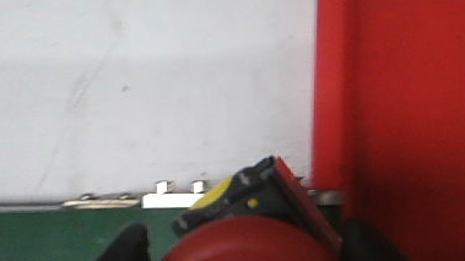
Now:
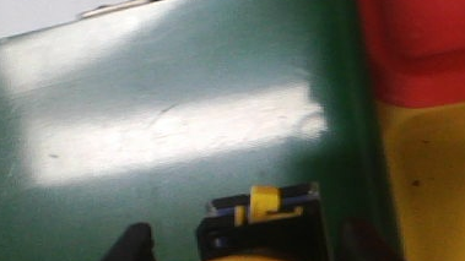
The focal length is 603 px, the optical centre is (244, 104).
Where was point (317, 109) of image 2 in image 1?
out of view
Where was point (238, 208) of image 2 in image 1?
moved
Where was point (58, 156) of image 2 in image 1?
out of view
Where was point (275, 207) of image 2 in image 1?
moved
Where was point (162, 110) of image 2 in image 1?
out of view
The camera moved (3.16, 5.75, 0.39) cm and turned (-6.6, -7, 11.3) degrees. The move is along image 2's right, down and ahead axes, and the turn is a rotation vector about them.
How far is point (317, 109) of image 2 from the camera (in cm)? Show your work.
In image 1: out of view, so can't triangulate
Depth by eye ≈ 22.9 cm
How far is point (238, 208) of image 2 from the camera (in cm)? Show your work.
In image 1: it moved, so can't triangulate
Depth by eye ≈ 11.9 cm
